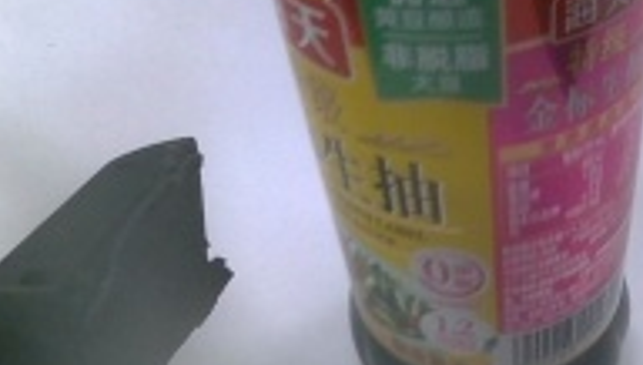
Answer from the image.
Which sits further from the lens, point [48, 65] or point [517, 31]?

point [48, 65]

Which sits further from the lens, point [346, 202] or point [5, 149]?

point [5, 149]

Which sits further from the lens, point [236, 172] or point [457, 276]?

point [236, 172]

Work out how far point [48, 65] is from point [5, 149]. In inches, please.

approximately 2.2 inches

Range to point [135, 21], in inches?

approximately 13.8 inches

What distance separates point [236, 172] from point [517, 31], in inches?

approximately 7.1 inches

